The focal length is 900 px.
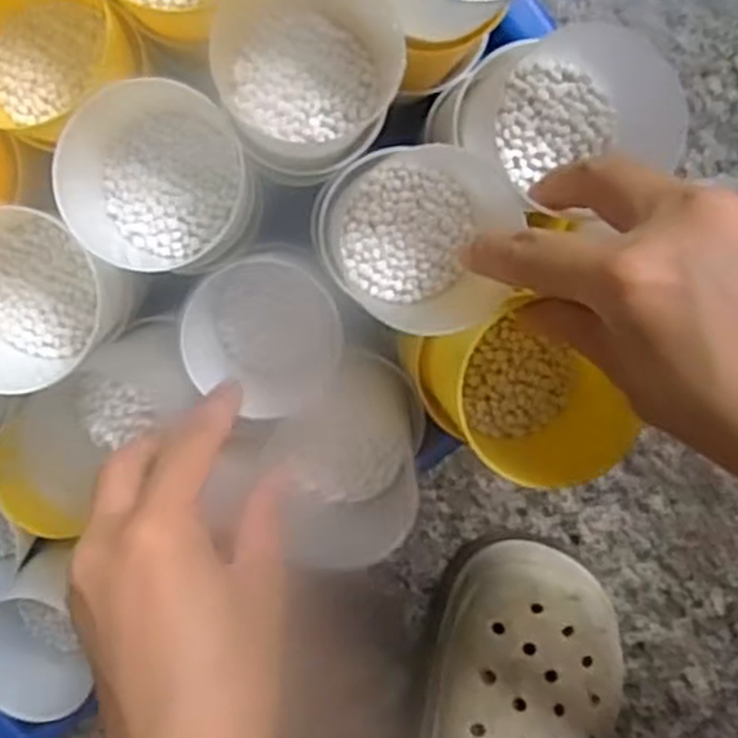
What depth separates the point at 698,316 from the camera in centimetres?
23.7

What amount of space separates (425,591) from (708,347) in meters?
0.331

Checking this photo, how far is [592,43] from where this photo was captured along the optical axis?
0.336m

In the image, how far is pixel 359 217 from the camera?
0.345 metres

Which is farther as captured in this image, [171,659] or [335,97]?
[335,97]

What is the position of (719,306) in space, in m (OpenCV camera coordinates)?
(0.086, -0.016, 0.235)

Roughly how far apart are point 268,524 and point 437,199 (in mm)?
139

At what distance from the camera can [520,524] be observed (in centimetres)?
54.4

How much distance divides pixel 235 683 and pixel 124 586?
0.046 metres

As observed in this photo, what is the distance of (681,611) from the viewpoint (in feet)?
1.858

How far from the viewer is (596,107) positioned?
0.340 metres

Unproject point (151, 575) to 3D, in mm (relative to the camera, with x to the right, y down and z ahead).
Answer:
(-70, 65, 284)

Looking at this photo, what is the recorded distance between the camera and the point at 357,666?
0.536 m

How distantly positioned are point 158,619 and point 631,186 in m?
0.193

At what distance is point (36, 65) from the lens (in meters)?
0.326

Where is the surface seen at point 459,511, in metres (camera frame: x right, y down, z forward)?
(0.049, 0.080, 0.537)

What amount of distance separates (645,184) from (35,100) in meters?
0.223

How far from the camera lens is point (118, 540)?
0.290 m

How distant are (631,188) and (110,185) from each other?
190mm
